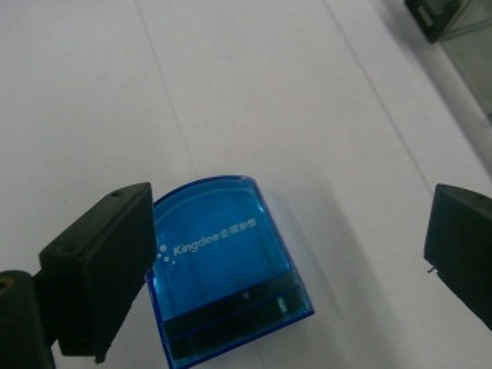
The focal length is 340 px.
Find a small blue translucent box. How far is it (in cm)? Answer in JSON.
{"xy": [228, 266], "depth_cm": 11.4}
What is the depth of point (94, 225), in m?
0.07
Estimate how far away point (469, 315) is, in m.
0.13
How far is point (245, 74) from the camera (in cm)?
16.2
